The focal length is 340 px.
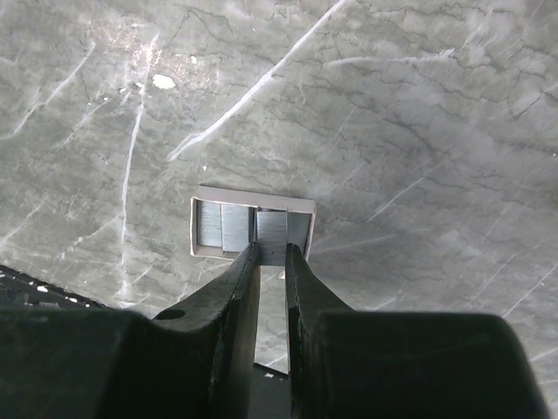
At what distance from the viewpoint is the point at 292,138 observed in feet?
0.47

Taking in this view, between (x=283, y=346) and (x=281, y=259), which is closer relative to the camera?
(x=281, y=259)

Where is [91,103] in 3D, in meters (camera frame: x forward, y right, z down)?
(0.140, -0.080, -0.043)

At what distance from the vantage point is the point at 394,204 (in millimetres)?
155

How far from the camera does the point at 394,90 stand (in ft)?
0.43

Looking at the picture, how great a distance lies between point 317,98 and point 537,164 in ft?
0.32

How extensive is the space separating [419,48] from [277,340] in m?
0.17

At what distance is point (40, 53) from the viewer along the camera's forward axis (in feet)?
0.43

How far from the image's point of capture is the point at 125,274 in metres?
0.18

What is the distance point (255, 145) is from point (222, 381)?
0.10m

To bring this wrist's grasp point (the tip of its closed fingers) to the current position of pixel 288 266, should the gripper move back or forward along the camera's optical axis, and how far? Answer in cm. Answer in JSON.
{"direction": "back", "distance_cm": 3.5}

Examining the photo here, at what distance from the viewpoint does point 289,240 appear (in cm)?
16.6

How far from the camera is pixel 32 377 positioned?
0.03 m

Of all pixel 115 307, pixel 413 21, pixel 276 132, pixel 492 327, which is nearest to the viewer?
pixel 492 327

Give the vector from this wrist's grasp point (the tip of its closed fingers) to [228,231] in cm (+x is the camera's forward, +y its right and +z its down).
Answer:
(1.5, -2.2, -0.7)

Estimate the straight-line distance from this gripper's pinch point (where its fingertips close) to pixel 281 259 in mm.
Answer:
16

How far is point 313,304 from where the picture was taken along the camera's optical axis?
0.08 metres

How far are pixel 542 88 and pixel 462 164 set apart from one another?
0.04m

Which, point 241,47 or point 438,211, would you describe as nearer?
point 241,47

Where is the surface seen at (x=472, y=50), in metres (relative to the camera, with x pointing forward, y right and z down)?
(0.124, 0.068, -0.057)

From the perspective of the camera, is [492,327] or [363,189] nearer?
[492,327]

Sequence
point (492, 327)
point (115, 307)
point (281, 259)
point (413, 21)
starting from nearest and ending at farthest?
point (492, 327) < point (413, 21) < point (281, 259) < point (115, 307)

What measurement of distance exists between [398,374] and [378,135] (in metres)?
0.12

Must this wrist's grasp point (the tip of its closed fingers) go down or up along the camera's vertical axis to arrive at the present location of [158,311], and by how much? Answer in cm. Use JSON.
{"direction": "down", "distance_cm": 4.1}

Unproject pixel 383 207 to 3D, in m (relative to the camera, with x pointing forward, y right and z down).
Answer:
(0.156, 0.044, 0.000)

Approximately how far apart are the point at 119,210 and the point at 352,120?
117mm

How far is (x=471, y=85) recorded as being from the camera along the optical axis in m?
0.13
